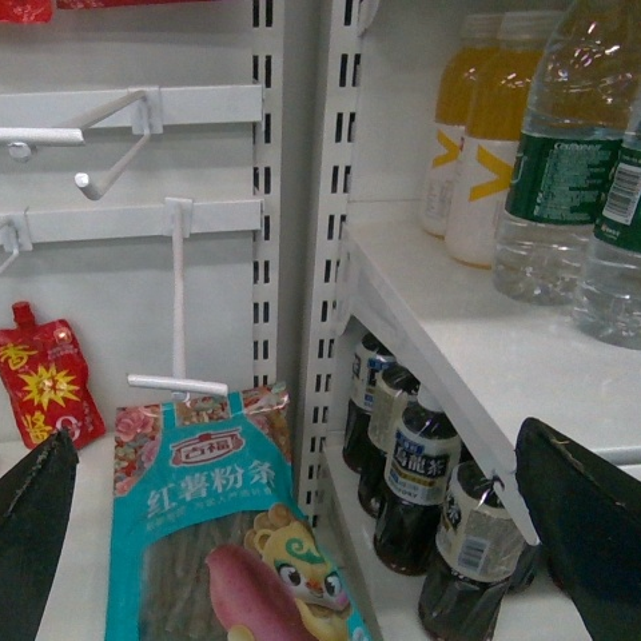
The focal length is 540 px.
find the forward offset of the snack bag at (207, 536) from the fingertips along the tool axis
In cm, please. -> 22.4cm
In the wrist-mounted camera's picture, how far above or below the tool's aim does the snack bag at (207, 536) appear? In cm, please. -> 30.2cm down
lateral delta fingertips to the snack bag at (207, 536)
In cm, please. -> 3.7cm left
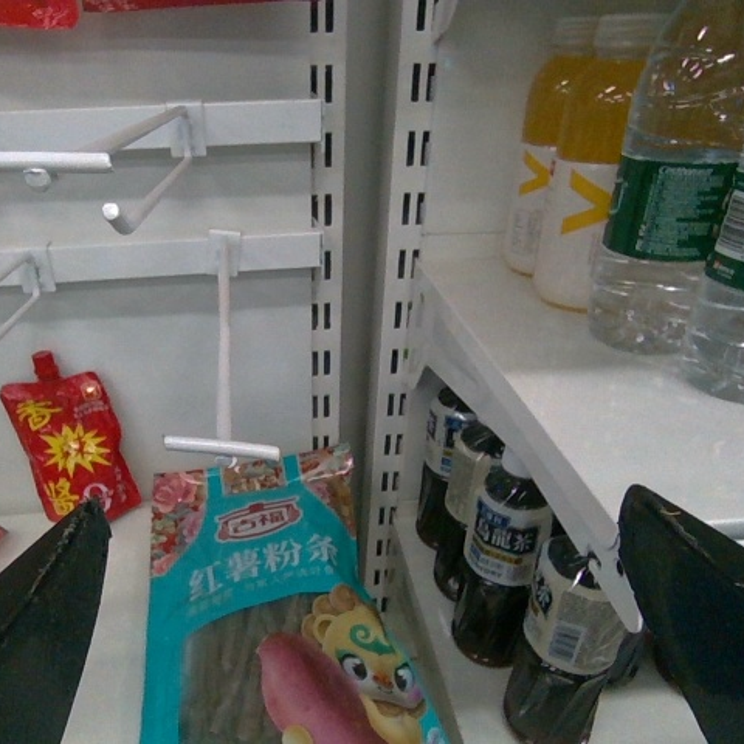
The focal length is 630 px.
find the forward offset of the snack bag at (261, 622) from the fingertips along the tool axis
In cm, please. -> 22.5cm
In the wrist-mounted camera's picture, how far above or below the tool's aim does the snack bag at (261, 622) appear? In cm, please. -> 30.2cm down
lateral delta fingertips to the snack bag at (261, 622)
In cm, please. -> 3.7cm left
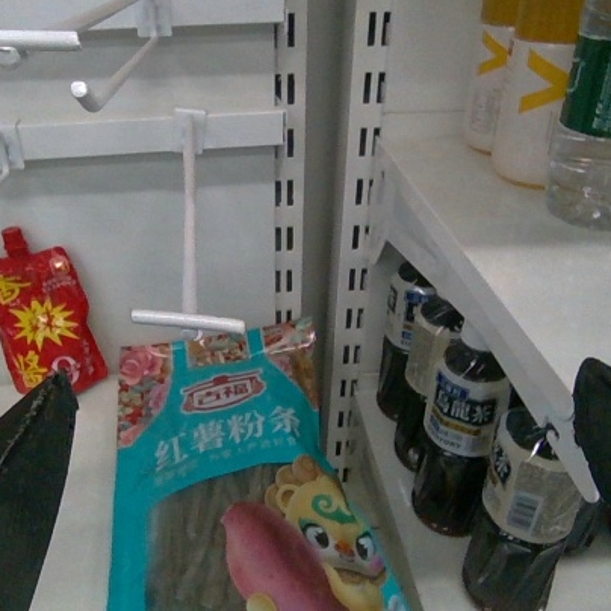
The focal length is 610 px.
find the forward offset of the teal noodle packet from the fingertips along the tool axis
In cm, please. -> 22.4cm
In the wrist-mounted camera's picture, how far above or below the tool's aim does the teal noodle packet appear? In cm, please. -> 30.2cm down
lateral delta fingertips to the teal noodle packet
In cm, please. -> 4.0cm left
